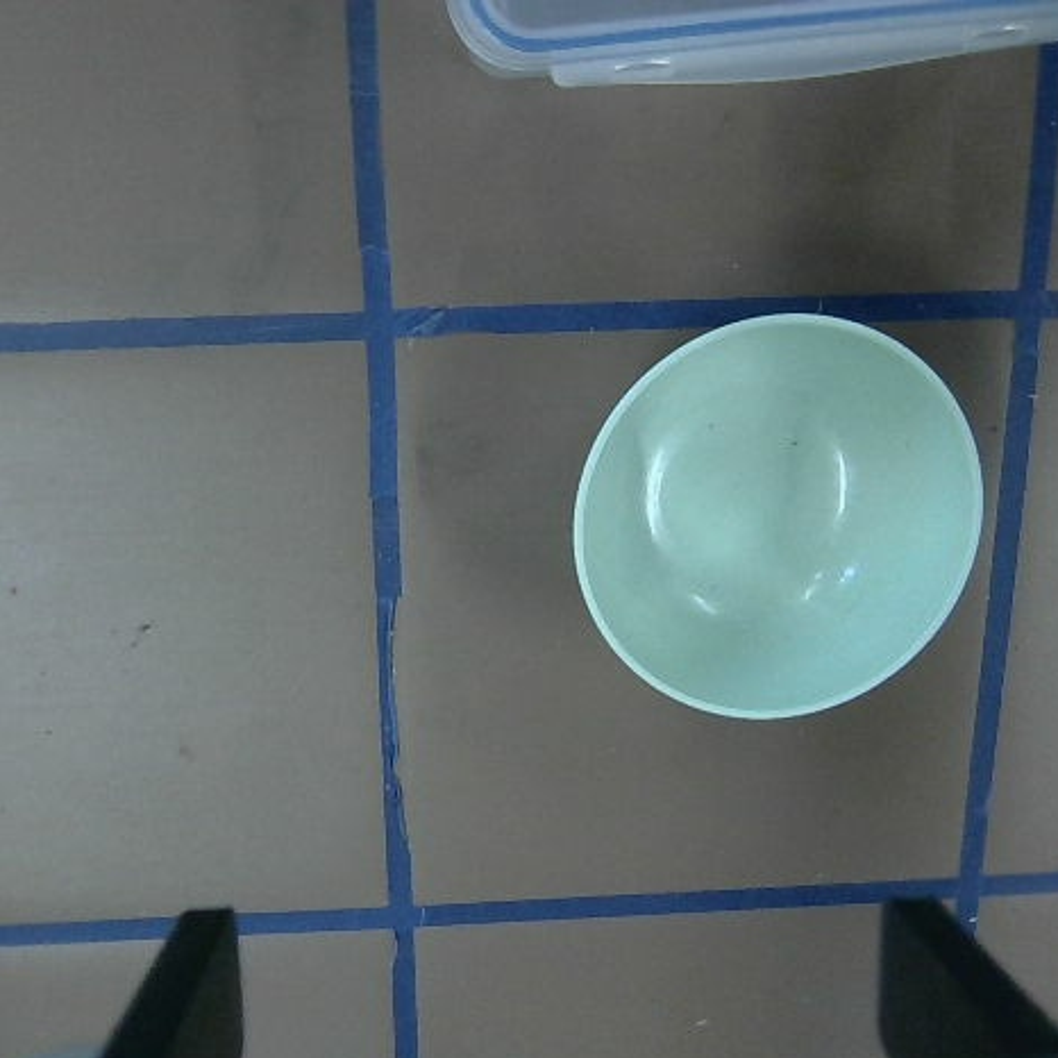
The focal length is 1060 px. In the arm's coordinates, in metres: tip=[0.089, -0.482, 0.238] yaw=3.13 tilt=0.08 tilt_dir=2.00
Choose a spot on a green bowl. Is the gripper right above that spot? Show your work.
Green bowl: pixel (779, 498)
Going straight down, the gripper lands at: (483, 575)
Error right in the picture: about 0.113 m
Error up in the picture: about 0.027 m
Picture right, in the arm's axes = (cos(yaw), sin(yaw)) = (cos(3.13), sin(3.13)) = (-1.000, 0.012)
Picture up, in the arm's axes = (-sin(yaw), cos(yaw)) = (-0.012, -1.000)
Move = error right * picture right + error up * picture up = 0.113 * (-1.000, 0.012) + 0.027 * (-0.012, -1.000) = (-0.113, -0.026) m
New position = tip + move = (0.089, -0.482) + (-0.113, -0.026) = (-0.024, -0.508) m
Distance to move = sqrt((-0.113)^2 + (-0.026)^2) = 0.116 m
Lined up (within 0.02 m)? 0.116 >= 0.02, so no
